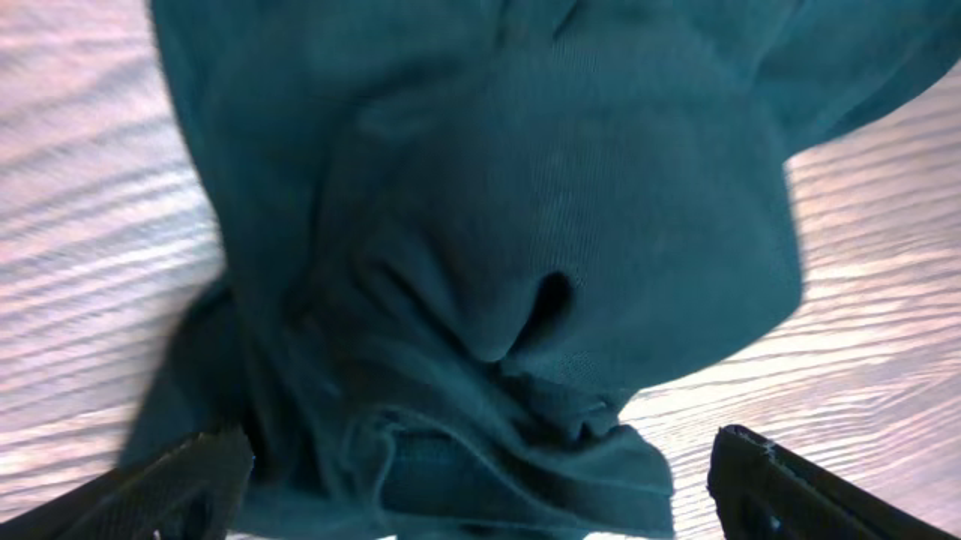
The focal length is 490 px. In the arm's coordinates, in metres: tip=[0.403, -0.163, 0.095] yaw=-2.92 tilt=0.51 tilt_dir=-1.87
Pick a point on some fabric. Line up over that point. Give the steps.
Fabric: at (406, 345)
Spot straight below the gripper: (430, 377)
Offset right in the image ≈ -0.007 m
Offset up in the image ≈ 0.010 m
Image right, in the arm's axes = (cos(yaw), sin(yaw)) = (cos(-2.92), sin(-2.92)) = (-0.976, -0.220)
Image up, in the arm's axes = (-sin(yaw), cos(yaw)) = (0.220, -0.976)
Move = offset right × image right + offset up × image up = -0.007 × (-0.976, -0.220) + 0.010 × (0.220, -0.976) = (0.009, -0.008) m
Goal = tip + move = (0.403, -0.163) + (0.009, -0.008) = (0.412, -0.171) m
Distance to move = √(0.009² + (-0.008)²) = 0.012 m
Lined up before moving (within 0.02 m)? 0.012 < 0.02, so yes
